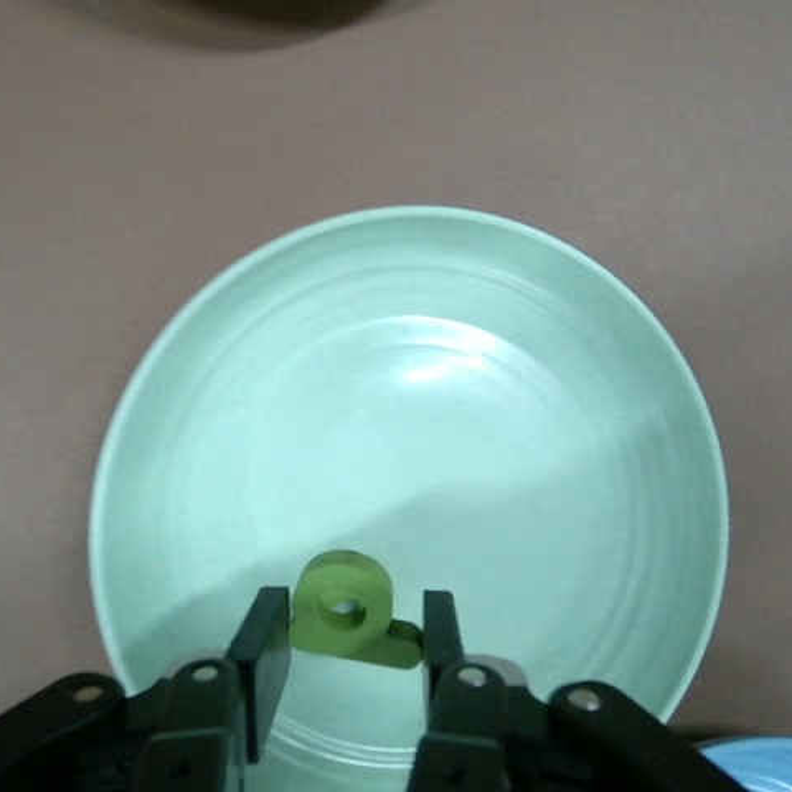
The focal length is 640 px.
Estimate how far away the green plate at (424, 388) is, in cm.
19.6
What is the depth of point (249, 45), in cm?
21.5
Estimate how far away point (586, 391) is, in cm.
22.2
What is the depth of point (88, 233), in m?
0.20
